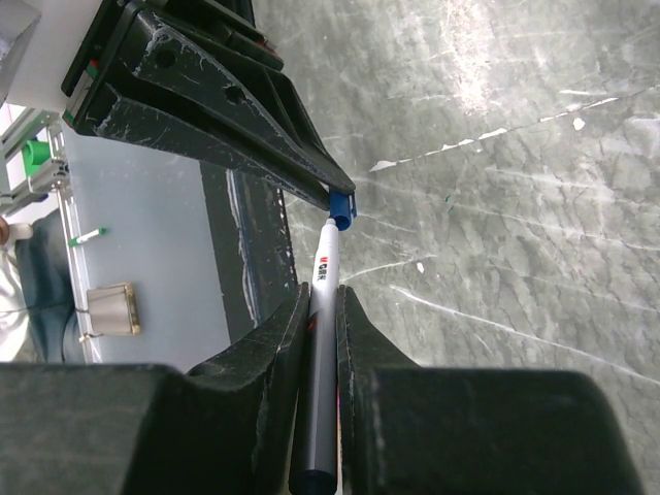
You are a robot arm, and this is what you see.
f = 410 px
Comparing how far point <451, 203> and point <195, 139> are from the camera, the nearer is point <195, 139>.
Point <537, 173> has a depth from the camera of 26.1 cm.
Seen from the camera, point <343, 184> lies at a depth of 21.6 cm.
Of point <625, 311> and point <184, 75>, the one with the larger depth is point <625, 311>.
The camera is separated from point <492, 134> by 27.5 cm.
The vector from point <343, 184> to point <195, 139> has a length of 7.7 cm.
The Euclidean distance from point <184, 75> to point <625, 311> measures 26.8 cm.
